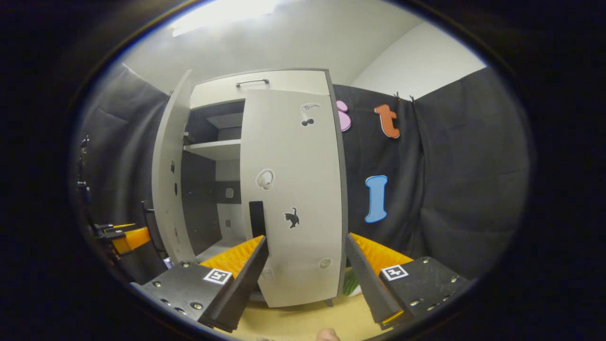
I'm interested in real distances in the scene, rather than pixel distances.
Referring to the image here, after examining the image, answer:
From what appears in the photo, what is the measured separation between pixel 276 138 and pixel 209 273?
0.357 m

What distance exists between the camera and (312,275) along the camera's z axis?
0.375 metres

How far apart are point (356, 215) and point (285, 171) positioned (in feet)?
2.072

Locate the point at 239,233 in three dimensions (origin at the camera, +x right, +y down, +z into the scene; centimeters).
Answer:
(-31.9, 33.4, 65.5)

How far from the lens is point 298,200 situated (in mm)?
378

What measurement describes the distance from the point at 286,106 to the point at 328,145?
0.171m

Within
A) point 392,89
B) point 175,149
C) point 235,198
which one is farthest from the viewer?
point 392,89

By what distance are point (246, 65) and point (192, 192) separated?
5.031 ft

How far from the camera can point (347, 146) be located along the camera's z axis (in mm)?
776

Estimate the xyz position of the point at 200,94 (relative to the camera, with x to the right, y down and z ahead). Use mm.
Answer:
(-369, -322, 378)

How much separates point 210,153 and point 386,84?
1540 mm

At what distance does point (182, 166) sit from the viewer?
36.7cm

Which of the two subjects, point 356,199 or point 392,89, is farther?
point 392,89

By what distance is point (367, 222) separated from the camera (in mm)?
823

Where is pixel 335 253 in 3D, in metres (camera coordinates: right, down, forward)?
(0.096, 0.270, 0.394)

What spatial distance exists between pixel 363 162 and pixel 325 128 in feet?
1.568

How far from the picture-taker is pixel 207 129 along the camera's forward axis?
1.678 ft

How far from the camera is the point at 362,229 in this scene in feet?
2.707

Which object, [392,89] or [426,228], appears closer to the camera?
[426,228]

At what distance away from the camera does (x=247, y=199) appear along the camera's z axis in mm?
346

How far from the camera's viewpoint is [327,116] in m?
0.411

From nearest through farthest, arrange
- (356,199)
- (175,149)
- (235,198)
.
(175,149)
(235,198)
(356,199)

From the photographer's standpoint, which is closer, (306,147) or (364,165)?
(306,147)
